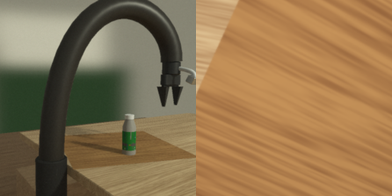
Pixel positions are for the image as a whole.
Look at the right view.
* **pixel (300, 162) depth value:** 27.2 centimetres.
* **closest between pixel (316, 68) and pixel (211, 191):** Pixel (316, 68).
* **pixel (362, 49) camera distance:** 23.8 centimetres.
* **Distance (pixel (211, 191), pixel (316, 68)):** 12.2 centimetres.
